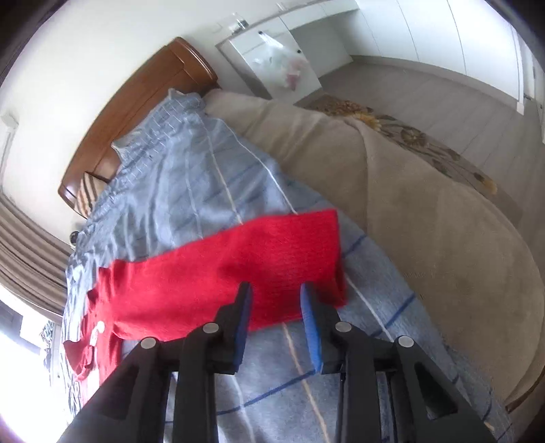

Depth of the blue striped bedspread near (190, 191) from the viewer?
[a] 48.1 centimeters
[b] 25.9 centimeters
[b]
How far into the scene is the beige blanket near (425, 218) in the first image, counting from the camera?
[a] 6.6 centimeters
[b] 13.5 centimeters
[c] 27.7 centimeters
[b]
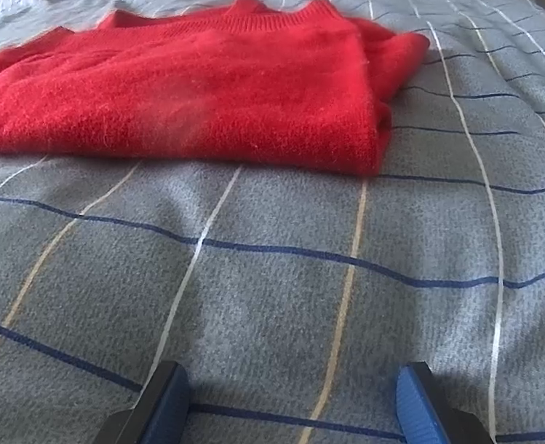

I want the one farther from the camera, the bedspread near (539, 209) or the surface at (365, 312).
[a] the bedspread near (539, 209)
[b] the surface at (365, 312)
[a]
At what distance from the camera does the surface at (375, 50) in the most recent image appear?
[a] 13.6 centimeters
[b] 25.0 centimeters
[b]
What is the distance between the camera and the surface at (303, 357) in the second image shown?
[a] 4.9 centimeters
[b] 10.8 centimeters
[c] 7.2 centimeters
[b]
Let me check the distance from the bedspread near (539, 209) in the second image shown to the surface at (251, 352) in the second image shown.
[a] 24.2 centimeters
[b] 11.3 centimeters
[b]
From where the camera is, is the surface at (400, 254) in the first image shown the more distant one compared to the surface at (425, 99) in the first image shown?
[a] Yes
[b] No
[b]
